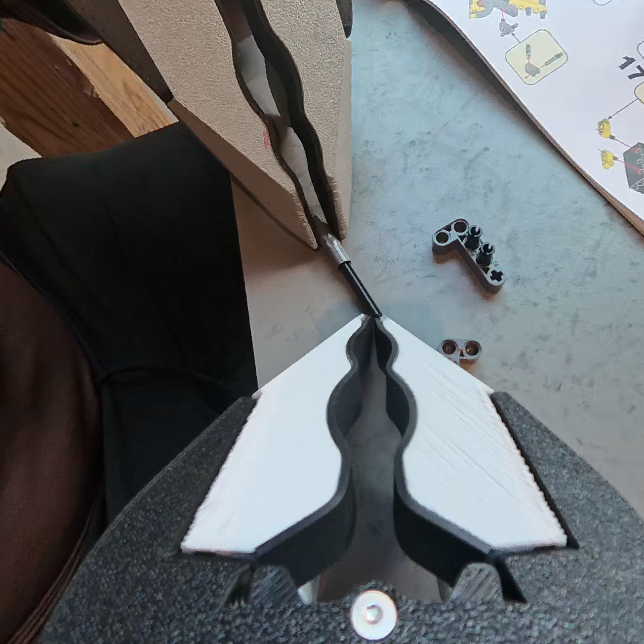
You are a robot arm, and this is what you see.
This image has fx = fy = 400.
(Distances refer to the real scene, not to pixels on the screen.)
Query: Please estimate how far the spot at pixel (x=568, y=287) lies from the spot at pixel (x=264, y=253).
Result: 12.1 cm
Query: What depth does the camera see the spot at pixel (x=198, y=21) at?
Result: 13.1 cm
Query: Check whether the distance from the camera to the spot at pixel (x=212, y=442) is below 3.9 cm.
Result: nope
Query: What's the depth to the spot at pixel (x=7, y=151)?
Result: 126.0 cm
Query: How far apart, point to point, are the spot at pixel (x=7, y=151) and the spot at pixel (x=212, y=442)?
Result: 150.4 cm
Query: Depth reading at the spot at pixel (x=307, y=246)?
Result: 16.6 cm
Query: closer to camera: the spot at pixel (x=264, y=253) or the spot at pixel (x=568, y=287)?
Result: the spot at pixel (x=568, y=287)
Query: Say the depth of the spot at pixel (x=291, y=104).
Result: 15.0 cm
